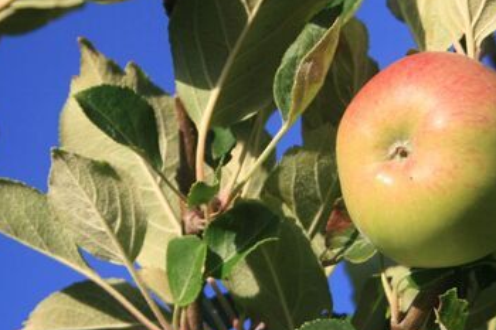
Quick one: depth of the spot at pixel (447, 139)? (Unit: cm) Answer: 53.3 cm.
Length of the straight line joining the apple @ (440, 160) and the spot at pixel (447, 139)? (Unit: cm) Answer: 0.7 cm.
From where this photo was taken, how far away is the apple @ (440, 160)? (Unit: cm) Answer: 53.3 cm.
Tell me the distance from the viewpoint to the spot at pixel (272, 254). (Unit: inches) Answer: 23.1 in.
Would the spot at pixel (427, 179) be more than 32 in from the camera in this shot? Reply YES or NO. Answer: NO.
